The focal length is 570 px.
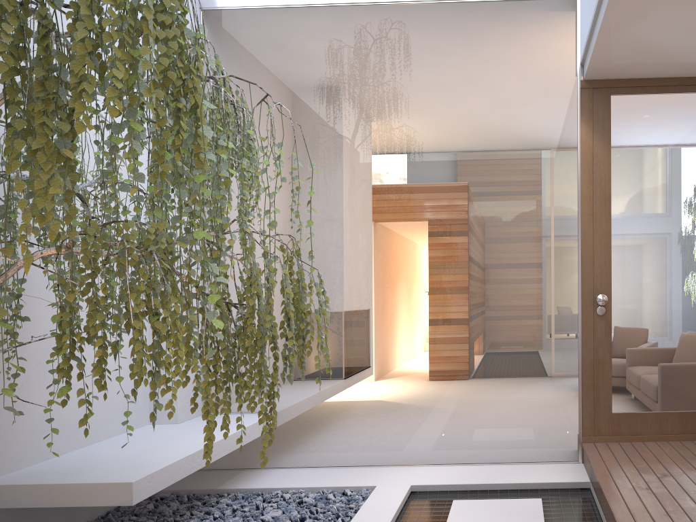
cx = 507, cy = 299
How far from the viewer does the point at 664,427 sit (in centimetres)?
388

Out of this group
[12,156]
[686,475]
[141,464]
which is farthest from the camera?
[686,475]

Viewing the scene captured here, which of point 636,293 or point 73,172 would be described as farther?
point 636,293

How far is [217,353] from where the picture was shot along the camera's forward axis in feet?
5.98

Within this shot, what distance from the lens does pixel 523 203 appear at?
3.89 m

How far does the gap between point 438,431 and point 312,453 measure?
2.87ft

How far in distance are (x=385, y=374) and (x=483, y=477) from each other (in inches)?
38.2

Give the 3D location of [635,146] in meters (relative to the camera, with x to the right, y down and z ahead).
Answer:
(0.84, -1.04, 3.88)

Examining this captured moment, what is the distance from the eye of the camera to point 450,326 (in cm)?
390

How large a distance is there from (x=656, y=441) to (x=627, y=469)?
26.4 inches

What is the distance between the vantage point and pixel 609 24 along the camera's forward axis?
3076 millimetres

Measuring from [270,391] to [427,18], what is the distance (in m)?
2.97

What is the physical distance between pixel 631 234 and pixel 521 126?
3.46 ft

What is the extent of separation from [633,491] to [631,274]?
4.96 feet

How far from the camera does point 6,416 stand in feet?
8.60

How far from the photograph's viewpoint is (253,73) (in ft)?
12.8

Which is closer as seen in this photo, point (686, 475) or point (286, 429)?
point (686, 475)

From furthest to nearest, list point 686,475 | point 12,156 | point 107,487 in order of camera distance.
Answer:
point 686,475 → point 107,487 → point 12,156

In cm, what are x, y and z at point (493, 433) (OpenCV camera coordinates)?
(-9, 91, 390)

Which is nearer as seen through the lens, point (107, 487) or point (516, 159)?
point (107, 487)

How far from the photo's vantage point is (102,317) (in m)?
1.42

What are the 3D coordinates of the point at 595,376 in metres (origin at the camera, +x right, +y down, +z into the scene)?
(0.60, 0.52, 3.88)

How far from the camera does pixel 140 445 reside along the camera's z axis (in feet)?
10.2
